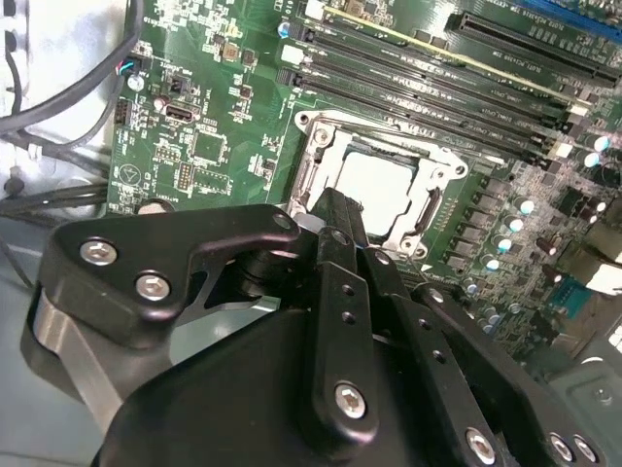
Does pixel (226, 398) appear closer to the camera than pixel (137, 221) in this picture?
yes
Does pixel (300, 386) appear closer to the camera than pixel (397, 226) in this picture?
yes
Does pixel (409, 409) appear closer to the camera than pixel (283, 96) in this picture?
yes
If I drew a straight line from pixel (397, 226) to pixel (137, 221), how long would it be (cm)?
17.1 centimeters
What's the range from the camera to pixel (373, 194) (cm)?
22.0 centimeters
Roughly how far is pixel (283, 96) from pixel (226, 398) in the actual scene (cm)?
17.3 centimeters
Based on this photo, what's the distance between pixel (409, 409) and pixel (300, 386) (cm)?
2.4 centimeters
